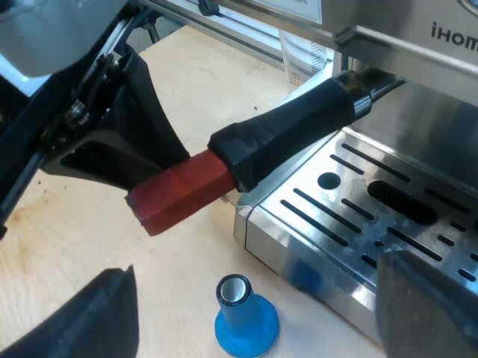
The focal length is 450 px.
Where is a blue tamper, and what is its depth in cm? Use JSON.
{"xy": [243, 316], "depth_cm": 31.9}
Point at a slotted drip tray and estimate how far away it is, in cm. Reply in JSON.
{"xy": [389, 215], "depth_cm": 34.5}
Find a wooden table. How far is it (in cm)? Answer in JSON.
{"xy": [89, 239], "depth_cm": 45.0}
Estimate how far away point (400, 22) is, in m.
0.170
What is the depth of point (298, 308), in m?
0.369
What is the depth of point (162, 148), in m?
0.220
